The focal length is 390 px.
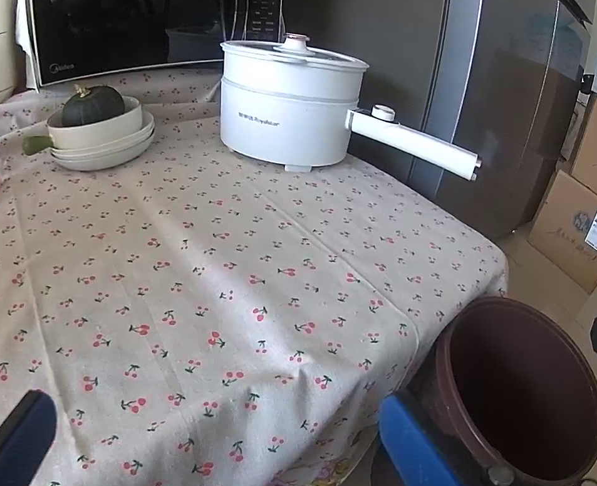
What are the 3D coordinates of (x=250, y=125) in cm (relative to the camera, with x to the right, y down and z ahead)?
(-6.5, -17.3, 54.9)

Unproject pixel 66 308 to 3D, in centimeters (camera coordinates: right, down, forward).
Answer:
(-20.6, 5.6, 29.6)

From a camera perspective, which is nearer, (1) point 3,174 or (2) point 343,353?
(2) point 343,353

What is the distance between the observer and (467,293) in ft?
1.324

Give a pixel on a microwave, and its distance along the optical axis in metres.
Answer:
(152, 12), 0.528 metres

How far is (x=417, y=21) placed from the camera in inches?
24.06

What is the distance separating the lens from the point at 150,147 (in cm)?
58.5

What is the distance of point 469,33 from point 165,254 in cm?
59.4

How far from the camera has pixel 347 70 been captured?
51.8 cm

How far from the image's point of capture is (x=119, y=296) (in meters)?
0.324

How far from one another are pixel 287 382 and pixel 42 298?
0.239 m

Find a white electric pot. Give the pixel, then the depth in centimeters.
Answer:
(290, 106), 52.2 centimeters

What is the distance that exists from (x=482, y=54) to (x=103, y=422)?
2.412 ft

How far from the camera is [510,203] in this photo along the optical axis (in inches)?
40.76

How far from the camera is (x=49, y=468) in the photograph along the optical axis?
17.9 cm

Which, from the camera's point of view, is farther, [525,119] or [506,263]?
[525,119]

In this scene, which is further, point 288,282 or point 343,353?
point 288,282

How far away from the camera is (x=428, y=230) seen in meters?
0.506

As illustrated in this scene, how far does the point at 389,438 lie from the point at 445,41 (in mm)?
679

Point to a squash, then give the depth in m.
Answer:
(92, 108), 0.478 m
